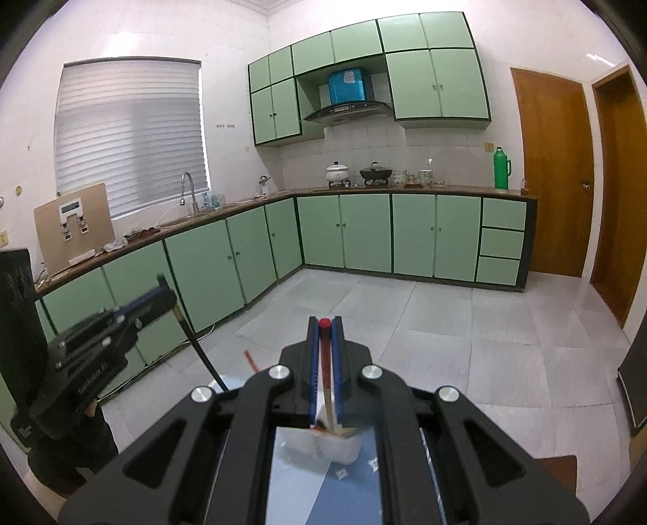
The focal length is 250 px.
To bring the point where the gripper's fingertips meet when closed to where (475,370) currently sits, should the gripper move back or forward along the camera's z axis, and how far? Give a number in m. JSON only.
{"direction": "forward", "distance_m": 0.898}

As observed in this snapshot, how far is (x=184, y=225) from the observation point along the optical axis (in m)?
1.377

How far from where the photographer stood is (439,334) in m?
1.355

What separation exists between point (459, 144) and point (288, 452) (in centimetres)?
247.6

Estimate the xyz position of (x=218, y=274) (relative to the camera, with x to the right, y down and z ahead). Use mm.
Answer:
(-746, 69, 1629)

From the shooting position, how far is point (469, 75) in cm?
121.7

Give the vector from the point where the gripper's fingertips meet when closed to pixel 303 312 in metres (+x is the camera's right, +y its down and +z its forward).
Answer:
(-0.152, 0.317, 1.662)

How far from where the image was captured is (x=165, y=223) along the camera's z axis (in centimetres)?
169.4

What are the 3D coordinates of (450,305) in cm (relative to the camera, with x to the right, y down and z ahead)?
(91.1, 30.3, 161.8)

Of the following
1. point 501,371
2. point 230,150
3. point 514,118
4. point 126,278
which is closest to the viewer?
point 501,371

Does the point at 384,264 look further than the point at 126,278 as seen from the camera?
Yes

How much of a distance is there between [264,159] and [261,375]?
115.00 inches

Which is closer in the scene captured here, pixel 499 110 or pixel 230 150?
pixel 499 110

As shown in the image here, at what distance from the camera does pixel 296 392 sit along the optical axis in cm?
7.5

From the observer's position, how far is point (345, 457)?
1.058 feet

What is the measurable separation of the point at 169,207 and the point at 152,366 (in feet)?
4.105

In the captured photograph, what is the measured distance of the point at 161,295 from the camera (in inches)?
6.10

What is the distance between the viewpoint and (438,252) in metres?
1.846

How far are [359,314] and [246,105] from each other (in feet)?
7.991

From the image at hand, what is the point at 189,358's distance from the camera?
4.423 feet

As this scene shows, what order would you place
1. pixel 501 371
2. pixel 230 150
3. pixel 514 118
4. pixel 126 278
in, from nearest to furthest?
pixel 501 371, pixel 126 278, pixel 514 118, pixel 230 150

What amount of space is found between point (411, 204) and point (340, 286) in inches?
35.29

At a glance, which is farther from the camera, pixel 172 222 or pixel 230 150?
pixel 230 150

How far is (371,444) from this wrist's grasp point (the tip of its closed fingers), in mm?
393

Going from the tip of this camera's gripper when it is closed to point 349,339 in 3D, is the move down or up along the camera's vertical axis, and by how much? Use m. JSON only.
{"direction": "down", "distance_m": 0.423}

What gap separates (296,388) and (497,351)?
4.925ft

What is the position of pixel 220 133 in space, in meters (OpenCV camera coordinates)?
(-1.028, -1.294, 2.053)
